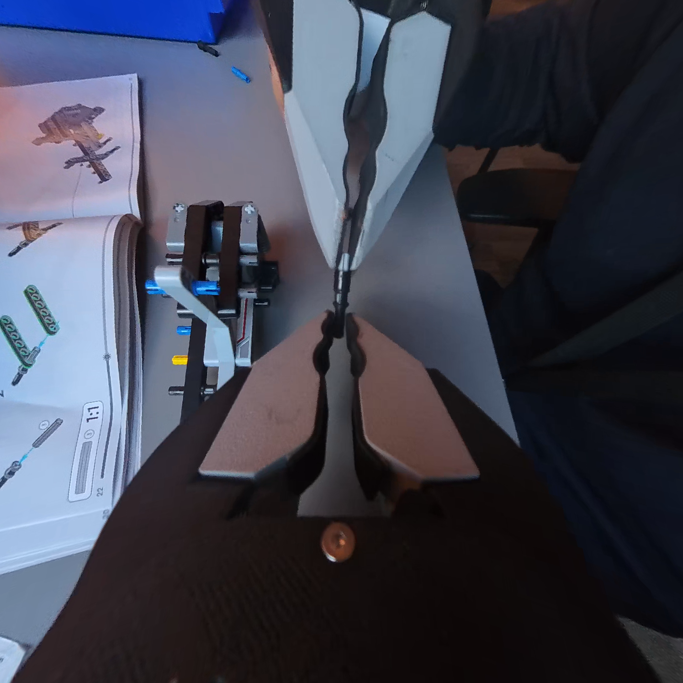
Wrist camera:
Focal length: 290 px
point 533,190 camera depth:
36.1 centimetres
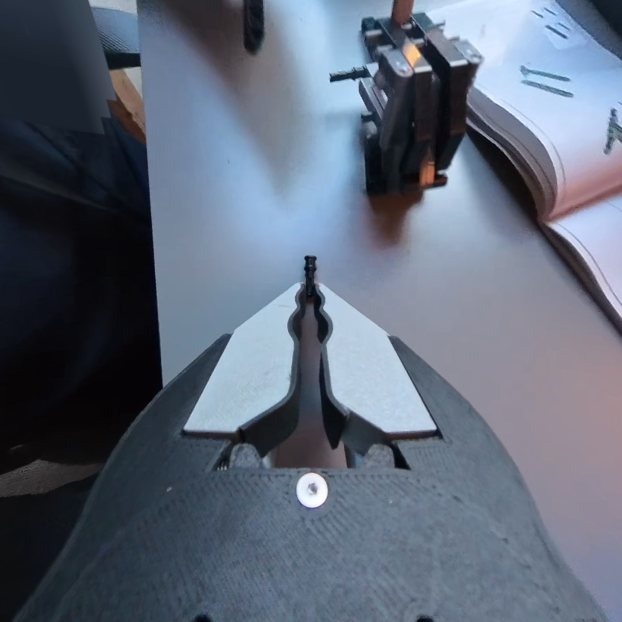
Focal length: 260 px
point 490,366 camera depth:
14.5 centimetres
